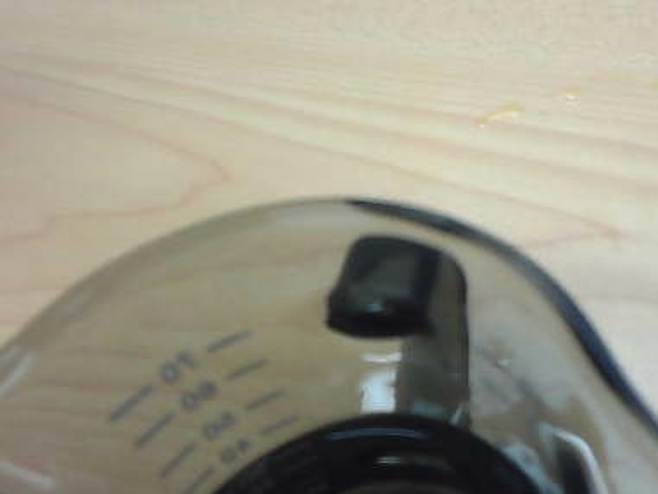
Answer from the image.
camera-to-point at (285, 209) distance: 0.176 meters
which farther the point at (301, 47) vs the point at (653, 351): The point at (301, 47)
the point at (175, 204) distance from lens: 0.186 meters
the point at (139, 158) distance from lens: 0.203 meters
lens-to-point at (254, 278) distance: 0.167 meters
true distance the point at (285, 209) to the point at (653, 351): 0.085 meters
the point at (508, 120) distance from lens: 0.177 meters
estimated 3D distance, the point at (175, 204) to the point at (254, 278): 0.032 meters
